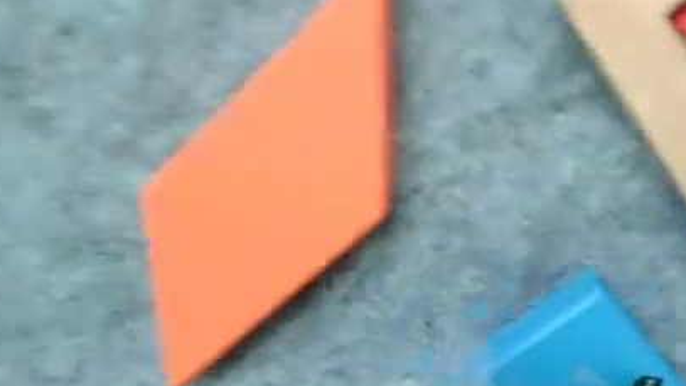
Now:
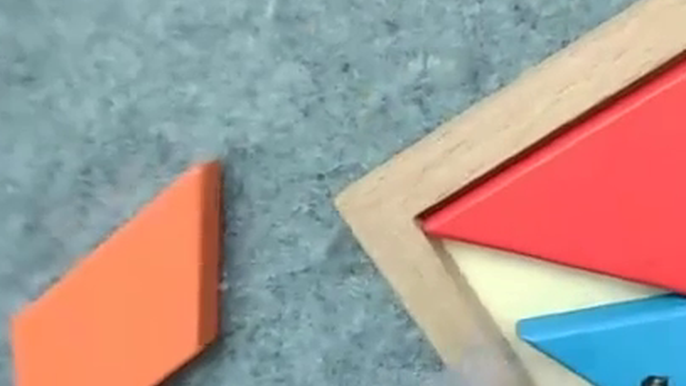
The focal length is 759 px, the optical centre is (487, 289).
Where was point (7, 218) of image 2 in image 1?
[115, 60]
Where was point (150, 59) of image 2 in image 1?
out of view
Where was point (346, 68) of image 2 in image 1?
out of view
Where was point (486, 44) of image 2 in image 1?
out of view
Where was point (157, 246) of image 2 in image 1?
[324, 78]
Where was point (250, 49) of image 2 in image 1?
out of view
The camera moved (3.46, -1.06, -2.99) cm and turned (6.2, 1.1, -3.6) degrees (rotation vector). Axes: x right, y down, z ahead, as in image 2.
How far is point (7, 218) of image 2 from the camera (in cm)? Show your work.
Match in image 1: (115, 60)
Lens distortion: small
With the camera's turn undone = (115, 60) rotated by (-6.2, -1.1, 3.6) degrees = (120, 123)
Parallax in x = 120 − 7 = 113 px
Pixels from centre = 120 − 487 = -367 px
Depth = (focal length × move right − pixels from centre × move ahead) ÷ parallax = (759 × 3.46 − (-367) × (-2.99)) ÷ 113 = (2626.14 − 1097.33) ÷ 113 = 1528.81 ÷ 113 = 13.5 cm
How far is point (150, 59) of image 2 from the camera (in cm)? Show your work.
Match in image 1: out of view, so can't triangulate
Estimated depth ≈ 12.8 cm
